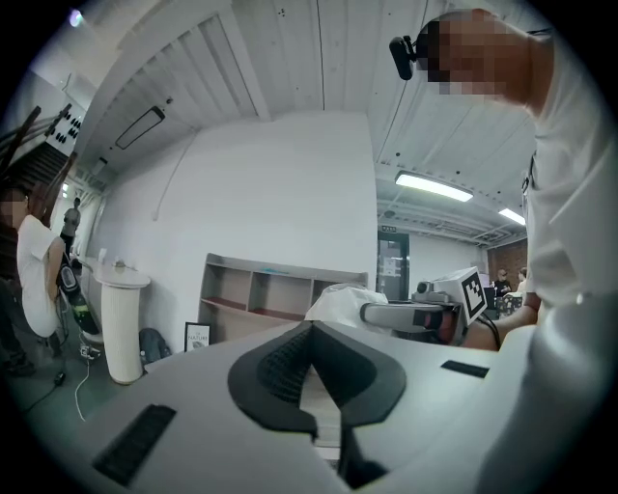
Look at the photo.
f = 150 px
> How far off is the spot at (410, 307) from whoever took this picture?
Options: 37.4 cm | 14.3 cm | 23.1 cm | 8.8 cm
14.3 cm
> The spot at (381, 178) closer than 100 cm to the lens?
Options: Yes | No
No
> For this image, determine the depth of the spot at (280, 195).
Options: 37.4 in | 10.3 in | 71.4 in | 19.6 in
37.4 in
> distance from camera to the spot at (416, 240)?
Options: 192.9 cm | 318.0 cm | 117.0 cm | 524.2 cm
318.0 cm
